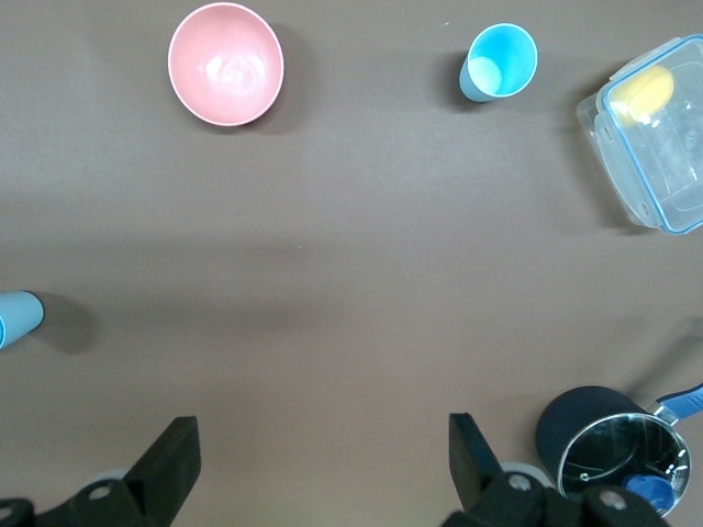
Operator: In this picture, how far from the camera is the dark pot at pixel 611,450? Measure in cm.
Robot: 60 centimetres.
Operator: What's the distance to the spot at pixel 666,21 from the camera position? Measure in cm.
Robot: About 53 centimetres from the camera.
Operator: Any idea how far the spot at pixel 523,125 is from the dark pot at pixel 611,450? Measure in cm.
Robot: Straight line: 47 centimetres.
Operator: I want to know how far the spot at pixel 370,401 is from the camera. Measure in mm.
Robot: Maybe 627 millimetres.
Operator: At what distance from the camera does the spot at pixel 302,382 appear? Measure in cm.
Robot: About 62 centimetres from the camera.
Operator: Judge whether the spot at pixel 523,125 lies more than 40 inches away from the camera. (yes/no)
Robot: No.
